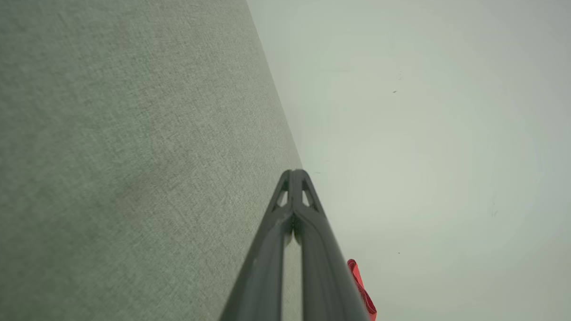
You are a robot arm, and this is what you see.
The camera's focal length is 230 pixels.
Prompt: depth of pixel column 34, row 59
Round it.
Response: Roughly 3 in.

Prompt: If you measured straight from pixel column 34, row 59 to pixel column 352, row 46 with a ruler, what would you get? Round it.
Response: Roughly 17 in.

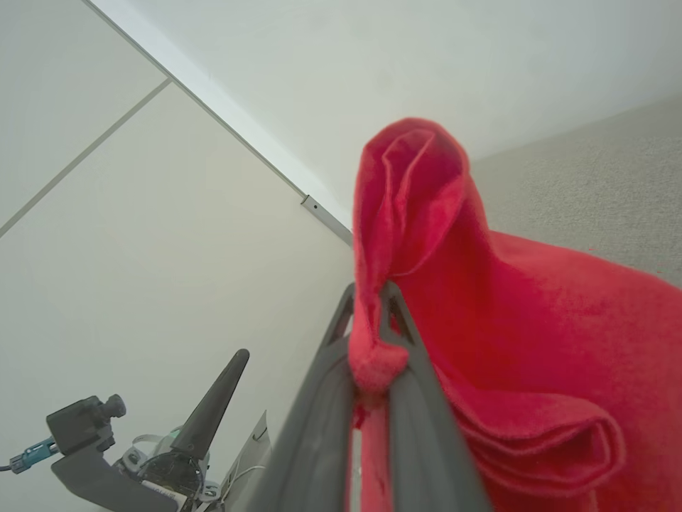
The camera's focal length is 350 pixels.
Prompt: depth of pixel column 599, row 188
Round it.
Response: Roughly 8 in.

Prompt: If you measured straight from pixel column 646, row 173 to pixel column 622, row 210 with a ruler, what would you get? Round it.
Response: Roughly 1 in.

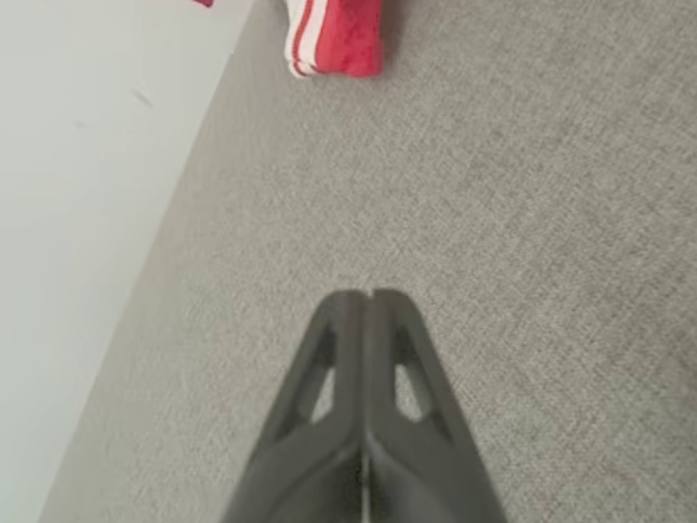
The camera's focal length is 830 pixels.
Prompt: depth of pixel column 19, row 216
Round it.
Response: Roughly 23 in.

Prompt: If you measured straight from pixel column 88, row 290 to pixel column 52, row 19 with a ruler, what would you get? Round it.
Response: Roughly 8 in.

